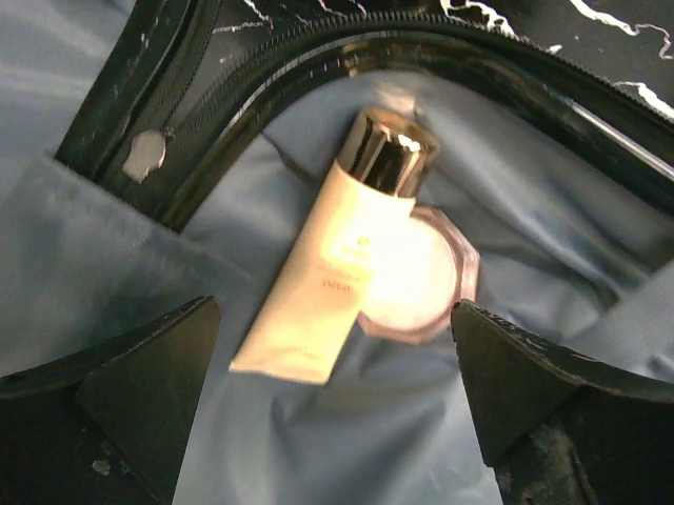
1. camera to the surface at (80, 38) distance pls
0.123 meters
2. Guess how far the surface at (40, 54) is from the lens.
0.125 meters
3. Looking at this photo, what's the depth of the surface at (108, 142)?
0.122 meters
4. The surface at (467, 448) is how far from the surface at (318, 31)?
0.196 meters
5. I need the actual distance from the surface at (478, 39) to the surface at (108, 142), not the on-screen one.
0.115 meters
6. Taking depth into account, what's the distance between the surface at (40, 54) and the surface at (192, 261)?
0.078 meters
7. How far back from the lens is the surface at (192, 261)?
0.138 meters
